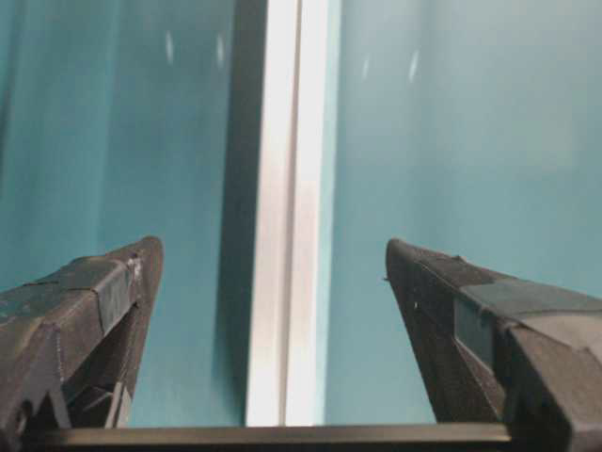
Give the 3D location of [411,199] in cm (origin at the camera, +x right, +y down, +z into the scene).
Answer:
(6.9, -1.3, 33.9)

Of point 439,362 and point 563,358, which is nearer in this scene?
point 563,358

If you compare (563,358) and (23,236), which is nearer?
(563,358)

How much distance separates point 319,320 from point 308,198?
6.6cm

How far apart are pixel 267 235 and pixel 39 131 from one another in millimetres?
142

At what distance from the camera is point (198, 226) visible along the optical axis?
0.33m

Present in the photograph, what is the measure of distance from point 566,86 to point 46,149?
304 millimetres

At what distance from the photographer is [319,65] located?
340 mm

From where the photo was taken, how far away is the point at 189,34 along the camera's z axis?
13.89 inches

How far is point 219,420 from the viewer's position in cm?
30.7

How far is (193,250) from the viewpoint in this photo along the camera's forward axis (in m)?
0.33

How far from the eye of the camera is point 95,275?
0.11 m

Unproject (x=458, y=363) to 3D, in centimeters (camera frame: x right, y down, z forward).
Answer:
(3.4, 2.9, 12.0)

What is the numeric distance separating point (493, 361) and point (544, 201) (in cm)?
27.6

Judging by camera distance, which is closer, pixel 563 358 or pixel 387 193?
pixel 563 358

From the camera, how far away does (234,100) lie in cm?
34.5

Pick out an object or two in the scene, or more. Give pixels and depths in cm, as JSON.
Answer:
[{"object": "metal rail", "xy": [289, 236], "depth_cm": 31.5}]

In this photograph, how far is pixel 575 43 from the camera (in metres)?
0.36
